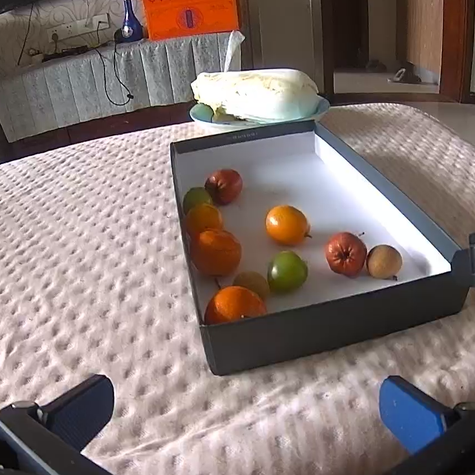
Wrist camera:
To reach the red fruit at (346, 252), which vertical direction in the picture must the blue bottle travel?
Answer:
down
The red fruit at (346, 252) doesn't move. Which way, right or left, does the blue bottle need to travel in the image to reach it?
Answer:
right
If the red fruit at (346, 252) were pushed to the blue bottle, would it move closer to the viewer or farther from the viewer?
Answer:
farther
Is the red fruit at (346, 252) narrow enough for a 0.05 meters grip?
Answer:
yes
